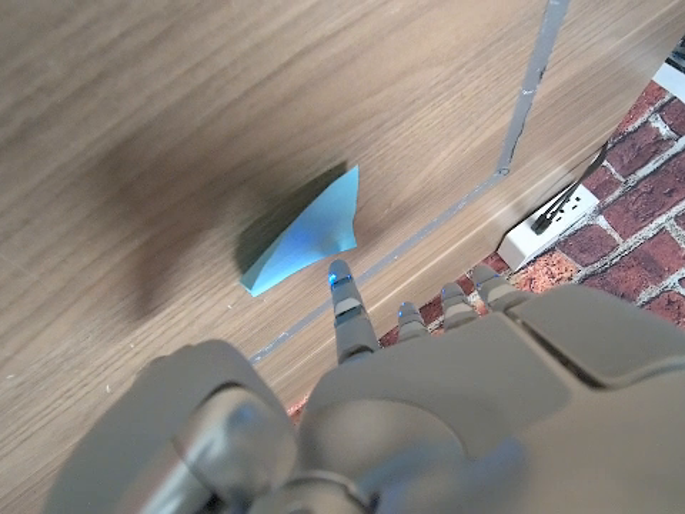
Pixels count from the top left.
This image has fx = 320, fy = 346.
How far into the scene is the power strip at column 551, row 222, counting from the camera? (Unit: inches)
17.7 in
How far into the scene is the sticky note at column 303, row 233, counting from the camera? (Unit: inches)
7.5 in
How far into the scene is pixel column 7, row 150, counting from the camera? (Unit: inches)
3.7 in
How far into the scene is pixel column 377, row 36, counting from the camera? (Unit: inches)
5.0 in
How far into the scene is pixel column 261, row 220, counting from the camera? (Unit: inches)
6.6 in
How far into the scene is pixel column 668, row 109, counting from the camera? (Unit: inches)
20.0 in
